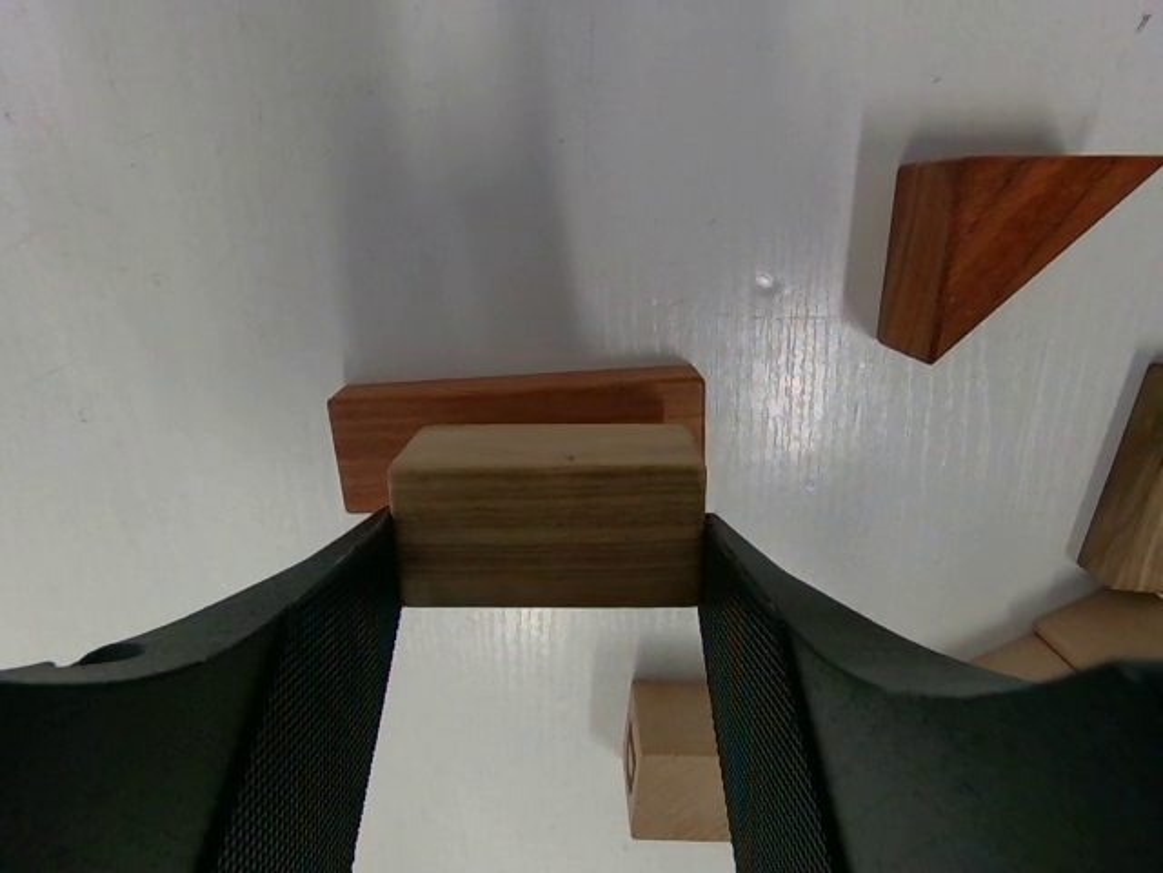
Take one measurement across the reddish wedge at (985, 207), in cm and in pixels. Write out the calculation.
Actual size ≈ 3.0 cm
Opposite edges: (945, 161), (1040, 271)
Size in pixels = √((1040 - 945)² + (271 - 161)²) = 145 px
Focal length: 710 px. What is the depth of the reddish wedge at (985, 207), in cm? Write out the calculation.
Depth = focal length · actual size / size in pixels = 710 · 3.0 / 145 = 14.7 cm
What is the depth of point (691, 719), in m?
0.197
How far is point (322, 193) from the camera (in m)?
0.165
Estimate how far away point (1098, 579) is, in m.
0.203
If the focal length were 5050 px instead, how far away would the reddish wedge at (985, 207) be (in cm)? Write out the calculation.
Depth = focal length · actual size / size in pixels = 5050 · 3.0 / 145 = 104.5 cm
